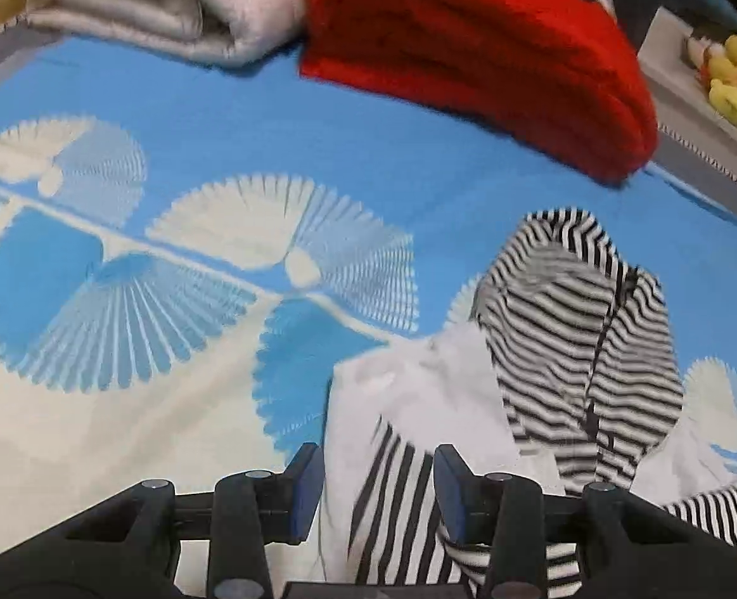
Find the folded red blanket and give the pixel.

(476, 51)

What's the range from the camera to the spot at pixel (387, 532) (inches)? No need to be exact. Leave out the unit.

11

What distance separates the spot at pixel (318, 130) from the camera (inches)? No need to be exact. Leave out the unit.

22

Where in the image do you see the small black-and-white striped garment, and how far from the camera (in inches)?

(572, 355), 16 inches

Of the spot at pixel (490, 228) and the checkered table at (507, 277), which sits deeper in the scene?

Not found.

